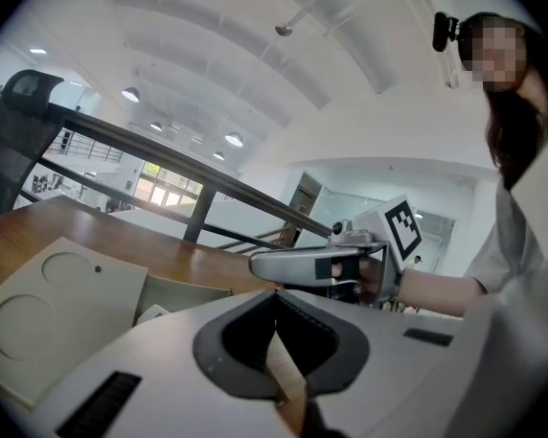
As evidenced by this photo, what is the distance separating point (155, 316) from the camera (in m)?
0.14

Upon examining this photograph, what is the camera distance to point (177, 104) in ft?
11.60

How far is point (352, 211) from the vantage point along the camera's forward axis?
351.4 cm

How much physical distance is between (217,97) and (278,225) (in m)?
3.93

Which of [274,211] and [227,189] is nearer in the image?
[227,189]

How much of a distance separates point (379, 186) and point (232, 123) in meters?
4.67

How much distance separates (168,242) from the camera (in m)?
0.39

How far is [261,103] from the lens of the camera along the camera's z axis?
10.386 ft

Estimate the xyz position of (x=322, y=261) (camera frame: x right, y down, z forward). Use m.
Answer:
(0.039, 0.034, 0.110)

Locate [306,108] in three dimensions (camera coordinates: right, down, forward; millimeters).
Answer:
(779, -2647, 2954)

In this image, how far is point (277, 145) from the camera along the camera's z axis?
12.945 feet

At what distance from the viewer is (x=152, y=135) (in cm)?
410.4

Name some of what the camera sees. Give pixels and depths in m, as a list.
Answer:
- remote (150,313): 0.144 m

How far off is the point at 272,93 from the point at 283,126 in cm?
105.7

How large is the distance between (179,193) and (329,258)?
6183mm

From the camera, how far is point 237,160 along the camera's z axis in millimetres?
5522

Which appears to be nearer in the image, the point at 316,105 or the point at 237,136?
the point at 316,105

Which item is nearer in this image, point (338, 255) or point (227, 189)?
point (338, 255)
